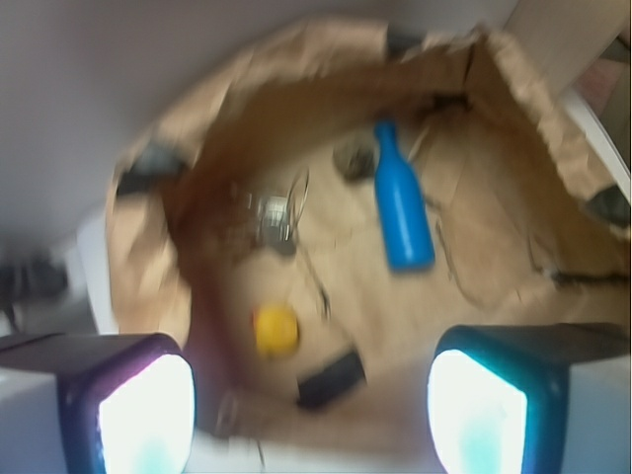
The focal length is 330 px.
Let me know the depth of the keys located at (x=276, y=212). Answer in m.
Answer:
The depth is 0.251 m.
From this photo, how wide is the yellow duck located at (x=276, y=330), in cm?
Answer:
Maybe 3.0 cm.
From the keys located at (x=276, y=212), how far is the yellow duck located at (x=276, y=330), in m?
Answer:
I get 0.088 m.
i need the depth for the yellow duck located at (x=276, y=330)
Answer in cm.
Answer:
Depth: 21.8 cm.
